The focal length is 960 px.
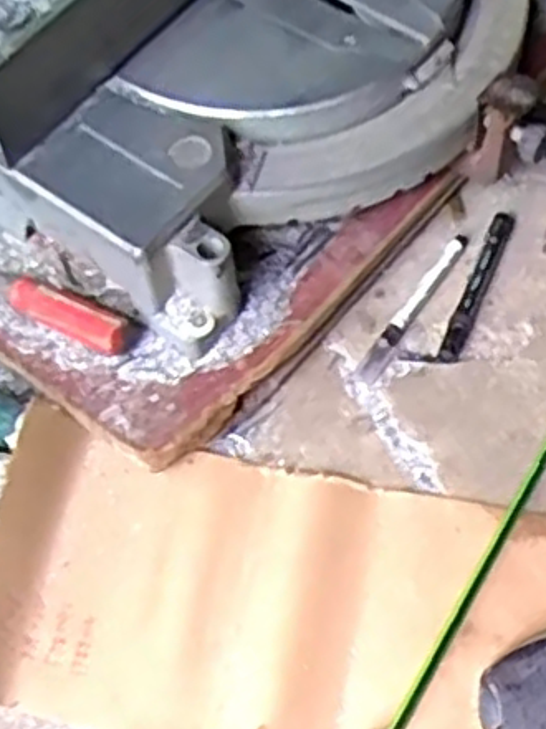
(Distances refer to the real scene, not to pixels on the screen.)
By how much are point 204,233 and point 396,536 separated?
222 millimetres

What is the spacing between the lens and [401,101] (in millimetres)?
665

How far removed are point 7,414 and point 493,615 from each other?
12.84 inches

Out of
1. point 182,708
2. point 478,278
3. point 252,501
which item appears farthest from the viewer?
point 478,278

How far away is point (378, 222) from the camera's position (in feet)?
2.240

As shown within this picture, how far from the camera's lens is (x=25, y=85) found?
1.982ft

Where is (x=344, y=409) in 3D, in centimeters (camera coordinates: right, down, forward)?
(4.9, 3.2, 64.9)

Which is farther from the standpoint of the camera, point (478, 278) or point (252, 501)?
point (478, 278)

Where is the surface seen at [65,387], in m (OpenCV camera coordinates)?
(-0.134, 0.017, 0.629)

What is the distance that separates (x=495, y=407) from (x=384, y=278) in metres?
0.123

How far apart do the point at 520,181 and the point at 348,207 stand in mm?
160

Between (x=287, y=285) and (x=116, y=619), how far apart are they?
0.250 meters

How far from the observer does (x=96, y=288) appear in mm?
668

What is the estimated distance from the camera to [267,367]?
0.631 m

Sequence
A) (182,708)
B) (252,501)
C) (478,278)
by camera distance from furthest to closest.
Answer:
(478,278) > (252,501) > (182,708)

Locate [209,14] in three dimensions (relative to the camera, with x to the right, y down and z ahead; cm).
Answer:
(-4.2, -22.9, 69.5)

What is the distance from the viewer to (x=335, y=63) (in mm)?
664

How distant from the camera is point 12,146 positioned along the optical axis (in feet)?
2.045

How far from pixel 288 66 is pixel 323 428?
0.772 ft

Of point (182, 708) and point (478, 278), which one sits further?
point (478, 278)

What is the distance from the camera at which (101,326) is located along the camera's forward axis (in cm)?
62.2

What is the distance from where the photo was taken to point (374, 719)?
53.3 cm
